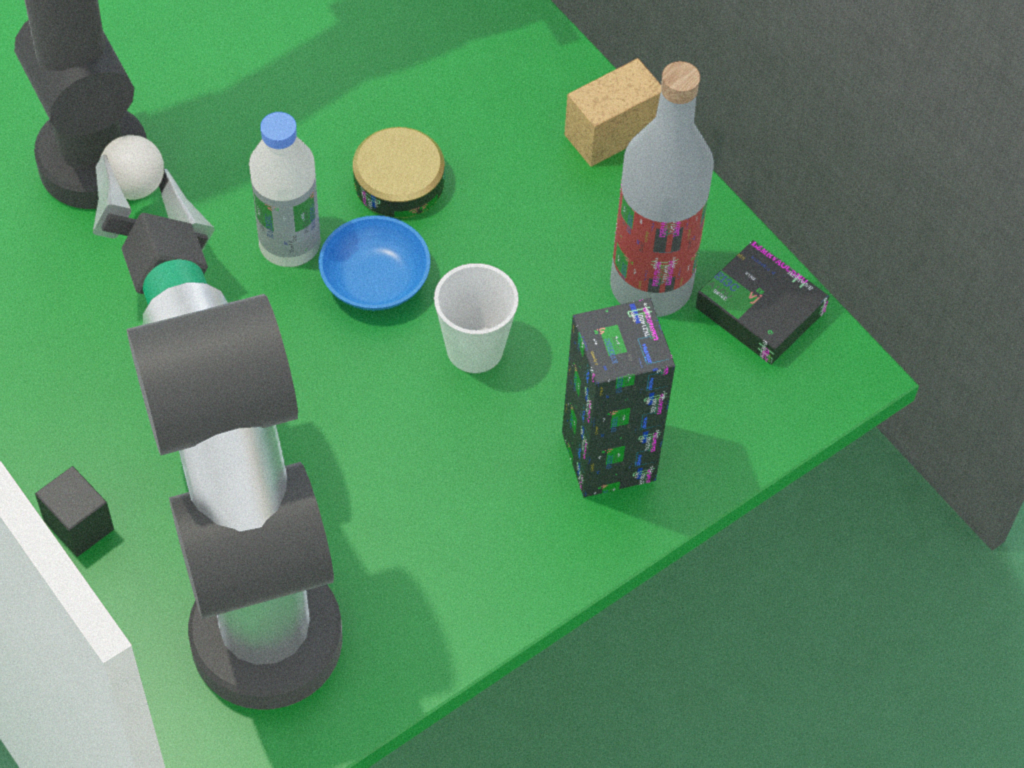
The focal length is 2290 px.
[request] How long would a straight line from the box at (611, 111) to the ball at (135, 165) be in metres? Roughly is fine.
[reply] 0.4
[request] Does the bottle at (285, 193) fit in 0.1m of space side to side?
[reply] Yes.
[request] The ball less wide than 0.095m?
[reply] Yes.
